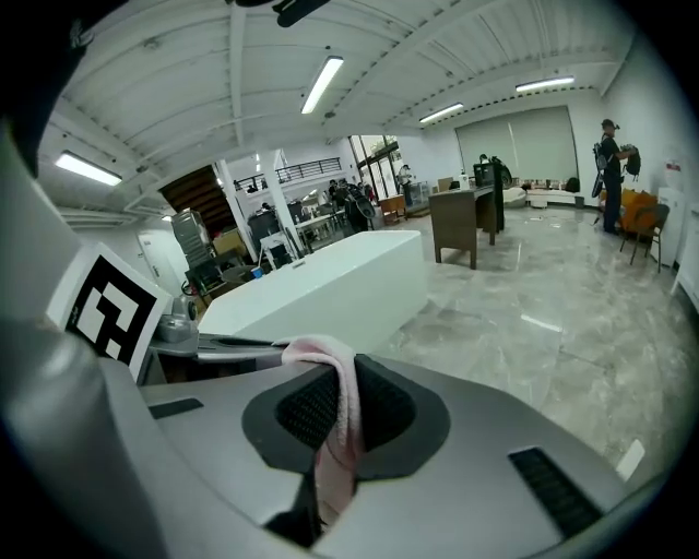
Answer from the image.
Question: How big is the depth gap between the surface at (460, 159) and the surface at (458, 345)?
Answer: About 114.4 inches

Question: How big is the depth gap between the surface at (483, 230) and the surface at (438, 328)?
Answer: About 47.9 inches

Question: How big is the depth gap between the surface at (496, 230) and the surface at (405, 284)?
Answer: About 37.8 inches

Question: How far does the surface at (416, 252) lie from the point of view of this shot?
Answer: About 41.4 inches

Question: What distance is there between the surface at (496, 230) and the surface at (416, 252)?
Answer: About 81.3 inches

